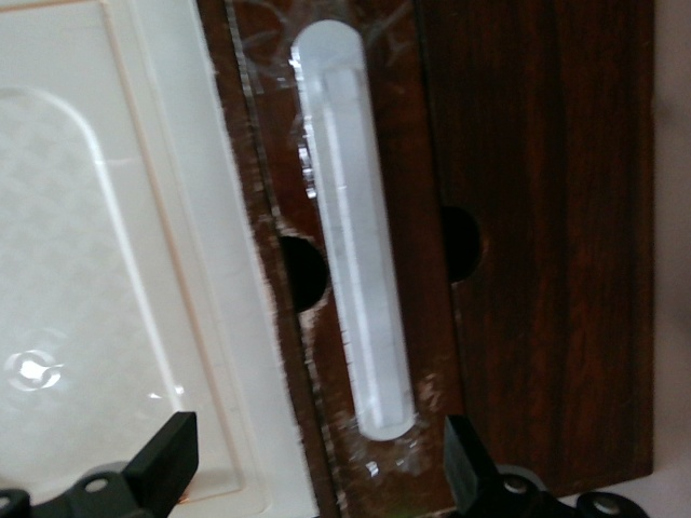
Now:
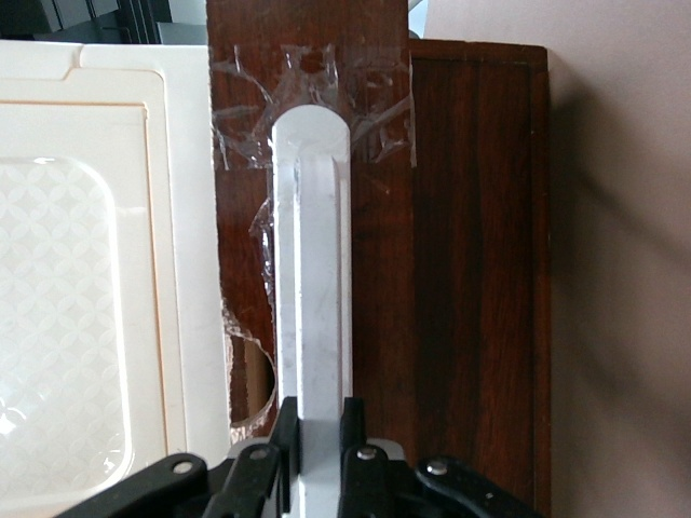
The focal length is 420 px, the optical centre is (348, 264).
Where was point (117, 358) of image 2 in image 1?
[143, 321]
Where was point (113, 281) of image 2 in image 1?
[119, 234]
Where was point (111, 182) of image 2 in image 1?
[86, 112]
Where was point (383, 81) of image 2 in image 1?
out of view
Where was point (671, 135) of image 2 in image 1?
out of view
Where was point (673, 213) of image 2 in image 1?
out of view
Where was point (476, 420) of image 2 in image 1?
[566, 341]
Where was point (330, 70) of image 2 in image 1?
out of view
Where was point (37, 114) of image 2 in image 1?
out of view
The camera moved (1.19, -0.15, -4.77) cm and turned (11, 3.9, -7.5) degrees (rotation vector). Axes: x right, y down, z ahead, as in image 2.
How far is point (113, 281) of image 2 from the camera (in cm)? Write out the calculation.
Match in image 1: (119, 234)
Lens distortion: small
Without the rotation = (119, 234) rotated by (-11, -3.9, 7.5) degrees = (82, 282)
Shift in x = 82 - 113 = -31 px
Pixels from centre = 82 - 348 = -266 px
Depth = (focal length * move right - pixels from centre * move ahead) / shift = (420 * 1.19 - (-266) * (-4.77)) / (-31) = (499.8 - 1268.82) / (-31) = -769.02 / (-31) = 24.8 cm
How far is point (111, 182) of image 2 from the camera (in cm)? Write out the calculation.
Match in image 1: (86, 112)
Lens distortion: small
Without the rotation = (86, 112) rotated by (-11, -3.9, 7.5) degrees = (78, 160)
Shift in x = 78 - 111 = -33 px
Pixels from centre = 78 - 348 = -270 px
Depth = (focal length * move right - pixels from centre * move ahead) / shift = (420 * 1.19 - (-270) * (-4.77)) / (-33) = (499.8 - 1287.9) / (-33) = -788.1 / (-33) = 23.9 cm
